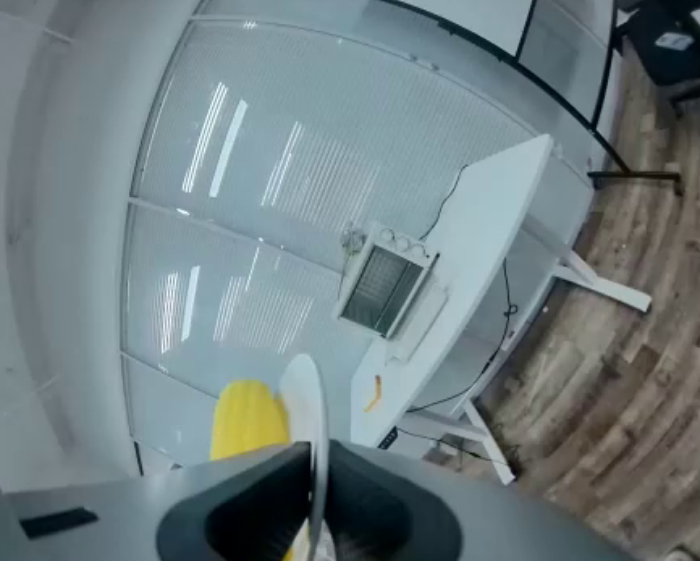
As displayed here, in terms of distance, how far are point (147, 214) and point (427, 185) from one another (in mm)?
1517

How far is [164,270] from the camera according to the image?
1.206 meters

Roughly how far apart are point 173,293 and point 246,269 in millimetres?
520

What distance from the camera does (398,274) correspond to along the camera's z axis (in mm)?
1208

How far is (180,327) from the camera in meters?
1.284

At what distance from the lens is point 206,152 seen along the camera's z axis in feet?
3.563

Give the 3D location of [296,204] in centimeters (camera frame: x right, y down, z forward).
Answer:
(-25.1, -37.5, 116.4)

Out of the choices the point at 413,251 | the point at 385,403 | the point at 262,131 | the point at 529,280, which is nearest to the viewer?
the point at 385,403

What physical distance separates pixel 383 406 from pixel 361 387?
350 mm

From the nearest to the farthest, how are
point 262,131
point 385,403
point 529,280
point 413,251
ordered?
point 385,403 → point 413,251 → point 262,131 → point 529,280

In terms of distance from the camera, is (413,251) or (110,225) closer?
(413,251)

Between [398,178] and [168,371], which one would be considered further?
[168,371]

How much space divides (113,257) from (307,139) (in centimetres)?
137.8

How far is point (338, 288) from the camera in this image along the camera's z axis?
1.251m

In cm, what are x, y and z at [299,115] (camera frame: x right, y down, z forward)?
(-21.3, -79.3, 106.6)

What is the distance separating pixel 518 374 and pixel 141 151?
246.7 cm

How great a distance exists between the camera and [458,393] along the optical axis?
1.424 metres

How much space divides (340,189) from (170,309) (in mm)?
1215

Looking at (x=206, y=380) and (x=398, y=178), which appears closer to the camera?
(x=398, y=178)

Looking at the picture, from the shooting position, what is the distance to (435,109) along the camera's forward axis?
1.066 metres

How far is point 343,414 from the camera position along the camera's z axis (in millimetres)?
1429

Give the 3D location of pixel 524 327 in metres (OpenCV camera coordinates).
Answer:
(1.029, 0.238, 1.288)

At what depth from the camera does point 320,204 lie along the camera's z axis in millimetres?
1167
